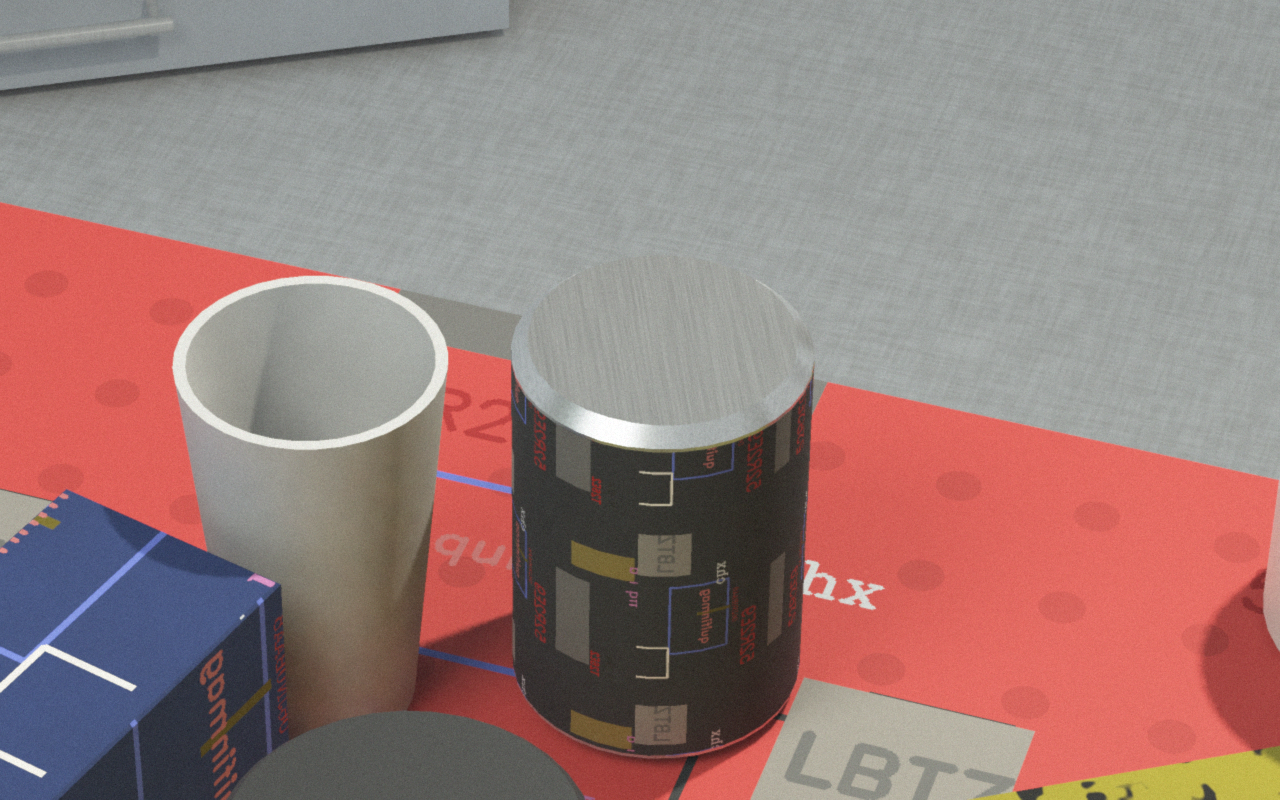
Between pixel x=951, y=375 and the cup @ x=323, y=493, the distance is 1.645 metres.
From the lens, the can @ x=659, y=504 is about 1.082 metres away.
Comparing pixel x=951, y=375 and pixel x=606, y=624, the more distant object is pixel x=951, y=375.
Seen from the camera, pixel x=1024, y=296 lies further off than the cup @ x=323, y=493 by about 1.683 metres.
